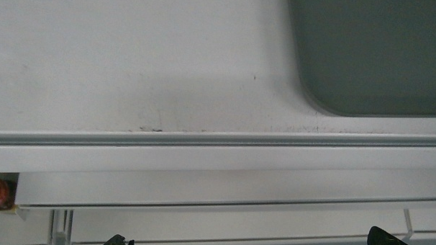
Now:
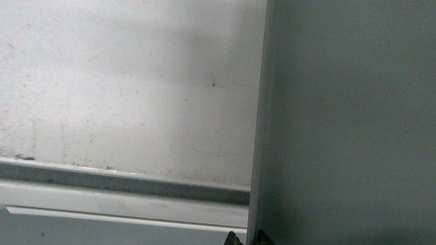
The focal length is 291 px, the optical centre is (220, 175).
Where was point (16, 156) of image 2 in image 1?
[152, 130]
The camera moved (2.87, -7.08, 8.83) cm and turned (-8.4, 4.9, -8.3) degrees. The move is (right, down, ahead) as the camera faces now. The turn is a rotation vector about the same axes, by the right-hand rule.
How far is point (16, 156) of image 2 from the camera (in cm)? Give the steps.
Same point in image 1: (152, 130)
Lens distortion: small
Corrected for the turn = (152, 130) rotated by (8.4, -4.9, 8.3) degrees = (133, 71)
Disparity in x = 133 - 16 = 117 px
Pixels from centre = 133 - 220 = -87 px
Depth = (focal length * move right - pixels from centre * move ahead) / disparity = (291 * 2.87 - (-87) * 8.83) / 117 = (835.17 - (-768.21)) / 117 = 1603.38 / 117 = 13.7 cm
